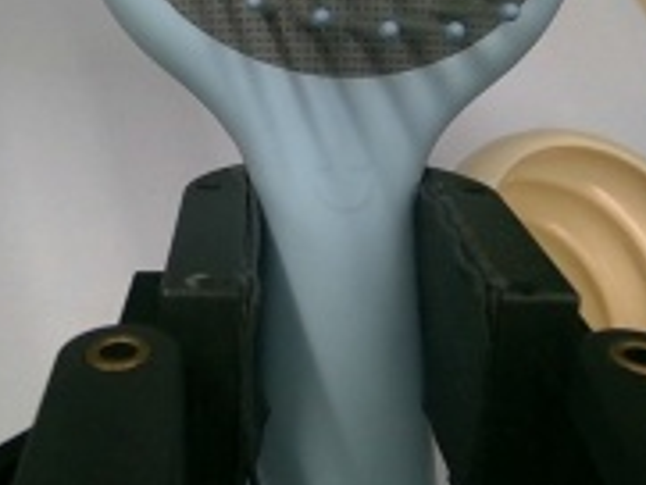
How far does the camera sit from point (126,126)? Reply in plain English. That's 0.346 metres.
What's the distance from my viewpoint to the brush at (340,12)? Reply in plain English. Its depth is about 0.083 metres.
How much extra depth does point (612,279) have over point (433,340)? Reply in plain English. Looks like 0.212 metres.
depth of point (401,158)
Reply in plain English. 0.086 metres from the camera.
